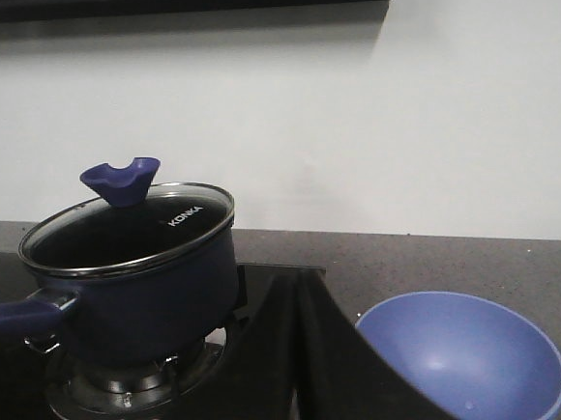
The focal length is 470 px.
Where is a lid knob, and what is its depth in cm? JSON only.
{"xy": [124, 187], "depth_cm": 37.7}
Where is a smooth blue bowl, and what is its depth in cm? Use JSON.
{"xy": [472, 354], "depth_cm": 41.4}
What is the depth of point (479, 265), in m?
0.57
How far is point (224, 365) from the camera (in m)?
0.07
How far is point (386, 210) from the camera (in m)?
0.66
